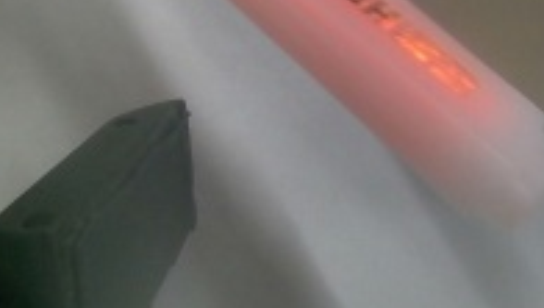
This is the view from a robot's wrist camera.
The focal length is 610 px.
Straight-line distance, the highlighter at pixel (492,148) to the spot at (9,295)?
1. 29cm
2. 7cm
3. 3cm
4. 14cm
2. 7cm

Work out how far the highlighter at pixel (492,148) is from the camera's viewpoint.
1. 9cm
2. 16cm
1. 9cm

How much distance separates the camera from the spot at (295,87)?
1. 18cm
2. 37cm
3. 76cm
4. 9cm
1. 18cm

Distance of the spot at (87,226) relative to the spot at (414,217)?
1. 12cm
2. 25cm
1. 12cm

